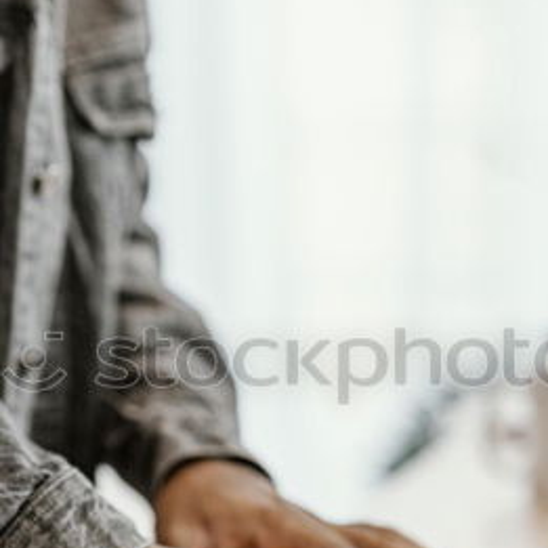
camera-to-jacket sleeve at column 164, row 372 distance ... 6 ft
